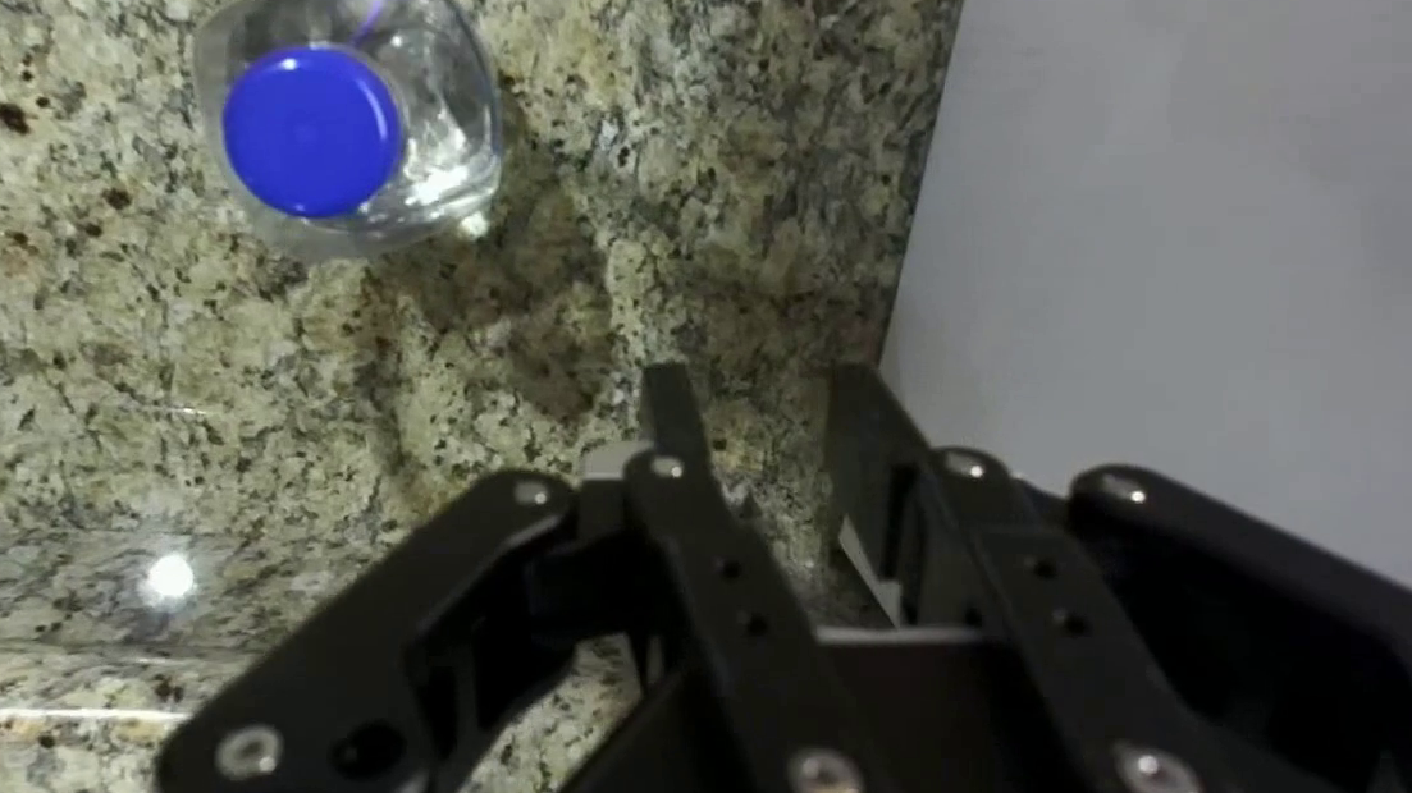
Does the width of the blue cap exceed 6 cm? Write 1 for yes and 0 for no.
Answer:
0
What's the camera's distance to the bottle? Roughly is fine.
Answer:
16 cm
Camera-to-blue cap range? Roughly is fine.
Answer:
16 cm
